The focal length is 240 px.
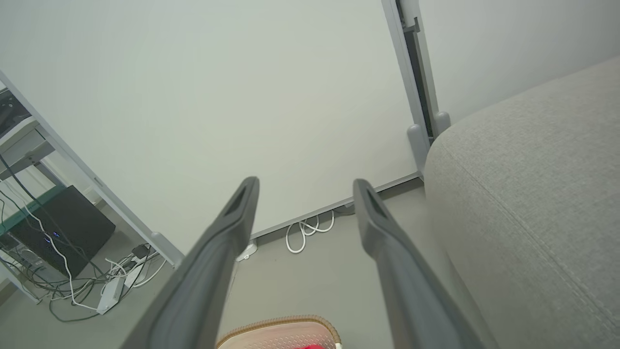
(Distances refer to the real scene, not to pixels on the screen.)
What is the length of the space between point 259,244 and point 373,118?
63.6 cm

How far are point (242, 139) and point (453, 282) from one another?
0.64 metres

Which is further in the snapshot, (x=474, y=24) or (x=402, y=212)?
(x=402, y=212)

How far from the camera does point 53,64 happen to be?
57.0 centimetres

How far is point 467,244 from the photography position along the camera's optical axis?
12.50 inches

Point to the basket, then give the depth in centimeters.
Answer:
(283, 331), 47.3 centimeters

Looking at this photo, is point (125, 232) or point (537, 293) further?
point (125, 232)

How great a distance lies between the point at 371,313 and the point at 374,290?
58mm

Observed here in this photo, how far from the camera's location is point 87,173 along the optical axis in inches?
28.50

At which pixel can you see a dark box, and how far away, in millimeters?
(58,232), 1397 millimeters

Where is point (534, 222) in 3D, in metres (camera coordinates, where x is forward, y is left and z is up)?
(0.219, -0.220, -0.049)

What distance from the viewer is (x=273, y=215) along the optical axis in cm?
83.1

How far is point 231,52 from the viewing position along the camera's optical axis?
57.3 centimetres

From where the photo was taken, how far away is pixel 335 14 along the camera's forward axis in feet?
1.77

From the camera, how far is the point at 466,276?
0.36 metres

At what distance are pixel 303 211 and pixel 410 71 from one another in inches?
21.05

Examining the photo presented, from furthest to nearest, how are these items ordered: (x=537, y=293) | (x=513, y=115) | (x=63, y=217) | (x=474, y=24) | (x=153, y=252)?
(x=63, y=217)
(x=153, y=252)
(x=474, y=24)
(x=513, y=115)
(x=537, y=293)

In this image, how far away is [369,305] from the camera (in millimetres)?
567

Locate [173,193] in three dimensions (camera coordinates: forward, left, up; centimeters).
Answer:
(77.3, 44.1, -6.8)
